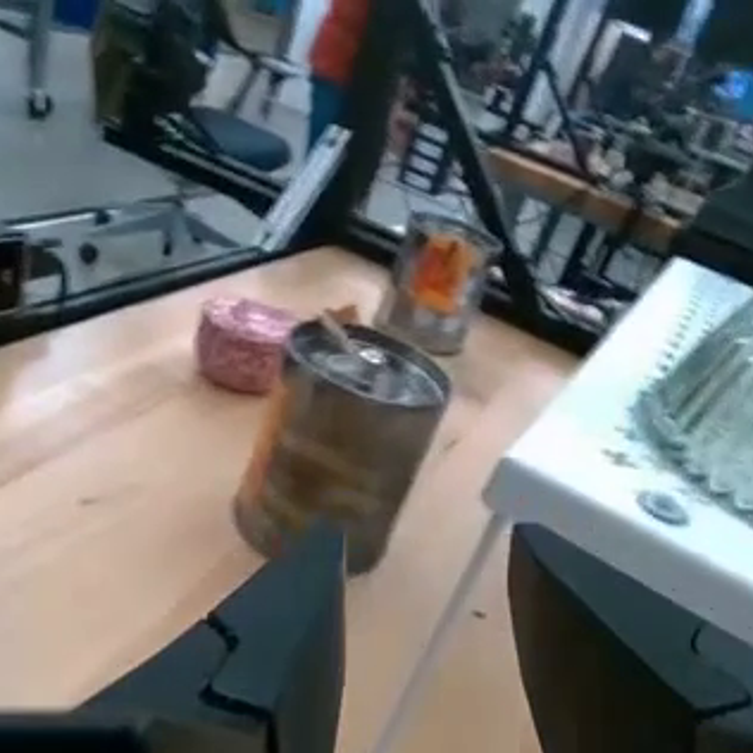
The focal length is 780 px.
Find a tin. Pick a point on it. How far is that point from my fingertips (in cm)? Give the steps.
Where the fingertips would meet: at (441, 561), depth ~ 10.9 cm
Tin: at (358, 403), depth ~ 30.2 cm
Ahead = object depth - fingertip depth = 30.2 - 10.9 = 19.3 cm
Right of the fingertips ~ -1.3 cm
Down from the fingertips ~ -2.8 cm
Total distance = sqrt(ahead**2 + right**2 + down**2) = sqrt(19.3**2 + (-1.3)**2 + (-2.8)**2) = 19.5 cm
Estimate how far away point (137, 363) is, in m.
0.451
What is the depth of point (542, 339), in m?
0.732
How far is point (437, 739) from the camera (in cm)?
28.4
